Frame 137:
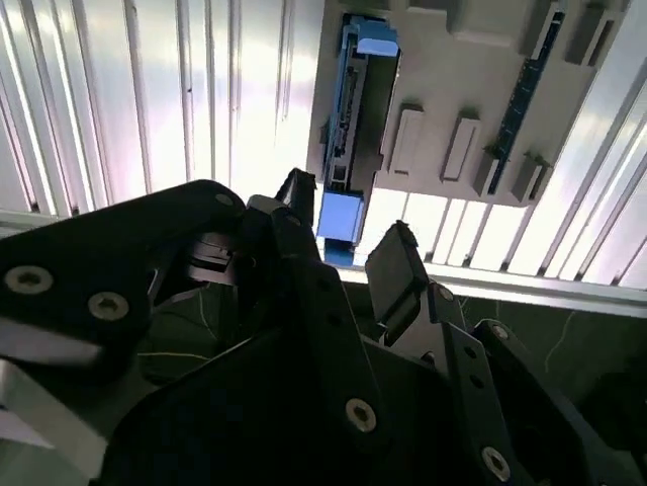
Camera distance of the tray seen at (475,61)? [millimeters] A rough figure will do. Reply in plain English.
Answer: Roughly 300 mm.
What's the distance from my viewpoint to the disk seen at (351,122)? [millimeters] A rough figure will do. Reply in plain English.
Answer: It's about 184 mm away.
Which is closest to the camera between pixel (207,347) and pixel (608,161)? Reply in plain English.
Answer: Should be pixel (608,161).
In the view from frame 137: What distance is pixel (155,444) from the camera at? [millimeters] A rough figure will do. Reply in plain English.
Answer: The camera is 54 mm from pixel (155,444).
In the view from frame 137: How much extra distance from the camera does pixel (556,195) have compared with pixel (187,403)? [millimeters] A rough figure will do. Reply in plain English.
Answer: It's 306 mm deeper.
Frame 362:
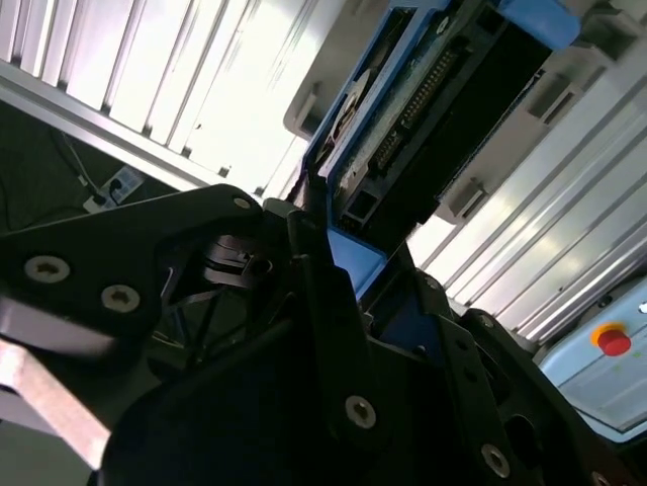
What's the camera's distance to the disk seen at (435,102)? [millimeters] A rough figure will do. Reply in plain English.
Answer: The depth is 110 mm.
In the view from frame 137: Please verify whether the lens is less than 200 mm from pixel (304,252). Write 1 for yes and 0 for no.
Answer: 1
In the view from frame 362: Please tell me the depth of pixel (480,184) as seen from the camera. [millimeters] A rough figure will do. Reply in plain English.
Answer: About 392 mm from the camera.
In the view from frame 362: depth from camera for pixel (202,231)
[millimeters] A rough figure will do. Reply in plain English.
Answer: I'd estimate 94 mm.
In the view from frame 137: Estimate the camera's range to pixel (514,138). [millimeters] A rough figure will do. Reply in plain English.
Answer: 308 mm, roughly.
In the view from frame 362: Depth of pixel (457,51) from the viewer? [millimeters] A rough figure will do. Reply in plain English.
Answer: Estimated at 104 mm.
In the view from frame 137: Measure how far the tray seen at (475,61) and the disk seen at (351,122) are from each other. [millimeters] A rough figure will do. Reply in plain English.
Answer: About 175 mm.
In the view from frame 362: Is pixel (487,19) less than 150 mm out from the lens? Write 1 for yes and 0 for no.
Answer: 1
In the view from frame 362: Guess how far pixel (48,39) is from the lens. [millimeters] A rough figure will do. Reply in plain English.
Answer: Maybe 339 mm.
